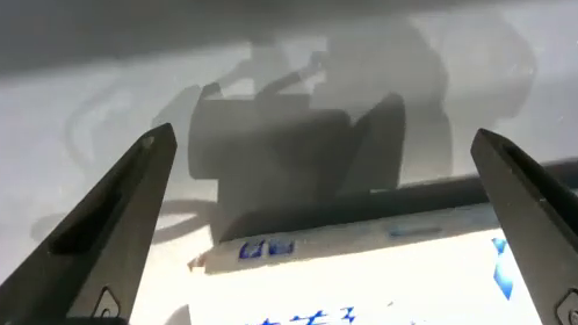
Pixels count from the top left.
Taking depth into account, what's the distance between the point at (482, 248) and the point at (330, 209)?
6.9 centimetres.
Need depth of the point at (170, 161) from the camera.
12.6 centimetres.
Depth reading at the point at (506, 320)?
16.8 centimetres.
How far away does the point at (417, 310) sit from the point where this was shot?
16.9 centimetres.
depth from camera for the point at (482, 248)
16.3 centimetres.
